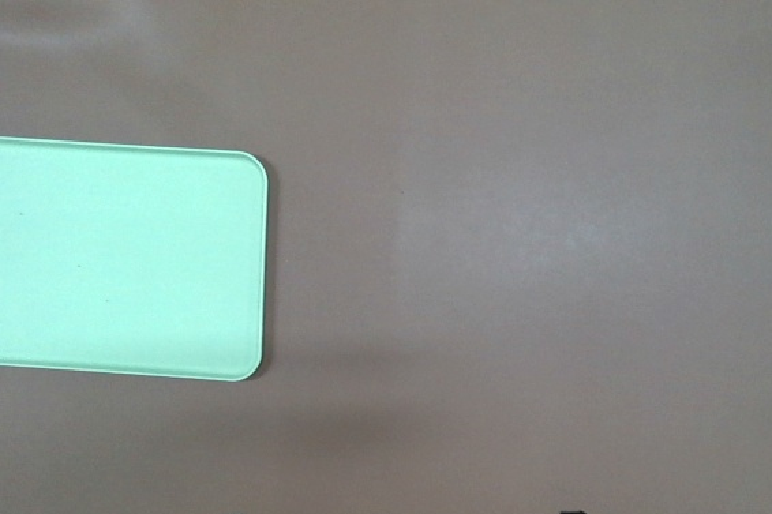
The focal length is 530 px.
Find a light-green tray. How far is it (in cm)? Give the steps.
Location: (131, 244)
Edges: (123, 372), (137, 146)
Span in pixels = sqrt((137 - 123)^2 + (372 - 146)^2) = 226 px
True span: about 26.6 cm
Depth = focal length * true span / span in pixels = 530 * 26.6 / 226 = 62.4 cm
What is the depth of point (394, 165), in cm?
60.2
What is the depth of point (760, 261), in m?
0.60
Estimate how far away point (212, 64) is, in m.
0.60
